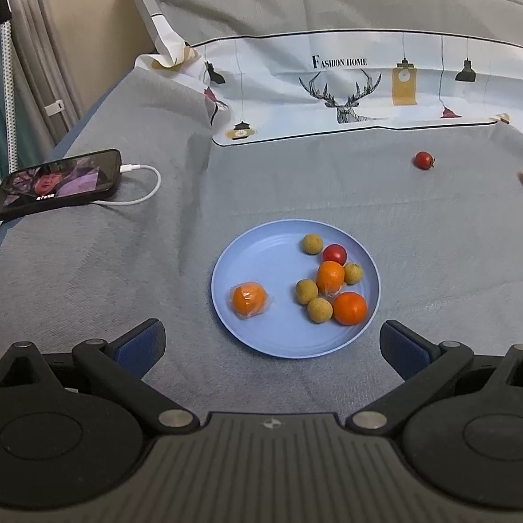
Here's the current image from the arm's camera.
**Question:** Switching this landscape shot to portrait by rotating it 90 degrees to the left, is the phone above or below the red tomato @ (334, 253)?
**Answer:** Below.

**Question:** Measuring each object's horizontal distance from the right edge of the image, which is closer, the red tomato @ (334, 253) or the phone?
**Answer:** The red tomato.

